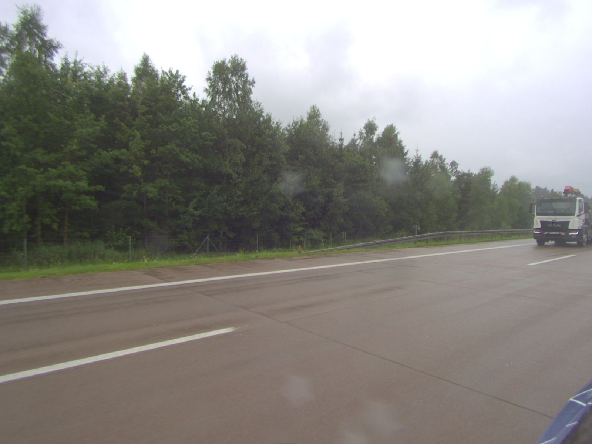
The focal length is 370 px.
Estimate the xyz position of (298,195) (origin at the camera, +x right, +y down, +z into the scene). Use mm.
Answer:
(154, -2378, 33767)

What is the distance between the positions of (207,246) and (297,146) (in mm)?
14426

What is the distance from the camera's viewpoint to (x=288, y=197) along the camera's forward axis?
29648 mm

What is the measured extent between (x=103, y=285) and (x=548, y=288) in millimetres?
9672

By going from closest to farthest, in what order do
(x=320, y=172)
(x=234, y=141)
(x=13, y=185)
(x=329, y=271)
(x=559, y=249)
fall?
1. (x=329, y=271)
2. (x=559, y=249)
3. (x=13, y=185)
4. (x=234, y=141)
5. (x=320, y=172)

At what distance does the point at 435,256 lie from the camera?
14901 mm

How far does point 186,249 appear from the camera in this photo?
2784 cm

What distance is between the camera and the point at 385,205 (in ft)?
130

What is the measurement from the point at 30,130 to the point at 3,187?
3544 millimetres

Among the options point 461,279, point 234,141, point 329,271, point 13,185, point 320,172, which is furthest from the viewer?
point 320,172

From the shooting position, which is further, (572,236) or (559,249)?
(572,236)

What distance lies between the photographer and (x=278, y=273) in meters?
9.98

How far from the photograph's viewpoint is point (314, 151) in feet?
129

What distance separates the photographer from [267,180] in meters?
34.0

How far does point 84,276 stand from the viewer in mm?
9376

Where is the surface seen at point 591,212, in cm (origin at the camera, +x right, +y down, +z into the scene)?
(1830, -57, 2326)

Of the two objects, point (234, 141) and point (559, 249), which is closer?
point (559, 249)

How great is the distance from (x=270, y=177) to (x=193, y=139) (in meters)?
7.07

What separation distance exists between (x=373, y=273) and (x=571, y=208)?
19.5 metres

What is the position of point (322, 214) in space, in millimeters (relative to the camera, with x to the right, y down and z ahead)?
(2696, -770, 37110)

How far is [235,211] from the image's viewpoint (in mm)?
27265

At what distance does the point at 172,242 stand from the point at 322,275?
20.2 m

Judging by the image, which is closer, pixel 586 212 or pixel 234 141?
pixel 586 212
